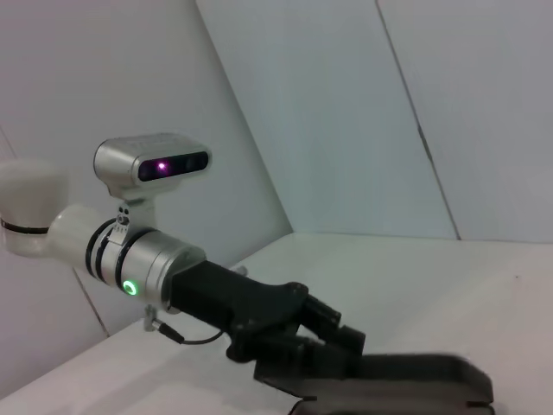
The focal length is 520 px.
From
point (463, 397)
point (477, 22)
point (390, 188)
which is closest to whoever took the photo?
point (463, 397)

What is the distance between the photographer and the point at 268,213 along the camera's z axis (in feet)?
3.409

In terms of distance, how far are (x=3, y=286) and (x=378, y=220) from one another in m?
0.582

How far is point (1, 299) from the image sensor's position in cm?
80.6

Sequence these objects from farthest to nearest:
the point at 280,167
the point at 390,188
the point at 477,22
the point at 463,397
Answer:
the point at 280,167 > the point at 390,188 > the point at 477,22 > the point at 463,397

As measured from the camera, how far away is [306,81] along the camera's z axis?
0.784 metres

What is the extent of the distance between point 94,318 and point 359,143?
1.692ft

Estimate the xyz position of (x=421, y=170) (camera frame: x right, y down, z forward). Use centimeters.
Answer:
(17.6, -4.8, 66.7)

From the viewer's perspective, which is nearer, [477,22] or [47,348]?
[477,22]

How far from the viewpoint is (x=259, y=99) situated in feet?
3.028

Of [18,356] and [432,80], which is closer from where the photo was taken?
[432,80]

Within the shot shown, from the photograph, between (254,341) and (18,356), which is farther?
(18,356)

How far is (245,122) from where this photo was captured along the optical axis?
3.341 ft

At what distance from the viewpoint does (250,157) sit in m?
1.021

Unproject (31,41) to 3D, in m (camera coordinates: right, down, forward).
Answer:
(-0.395, -0.264, 0.832)

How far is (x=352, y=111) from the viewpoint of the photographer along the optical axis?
72.4 centimetres

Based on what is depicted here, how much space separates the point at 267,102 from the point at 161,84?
19.6cm

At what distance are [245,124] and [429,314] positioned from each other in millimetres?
602

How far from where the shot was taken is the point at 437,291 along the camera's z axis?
1.857 ft

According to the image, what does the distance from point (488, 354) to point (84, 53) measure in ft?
2.503

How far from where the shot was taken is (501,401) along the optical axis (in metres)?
0.375

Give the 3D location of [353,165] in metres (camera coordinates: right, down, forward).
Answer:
(0.106, -0.064, 0.775)

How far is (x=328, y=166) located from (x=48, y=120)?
0.453 metres
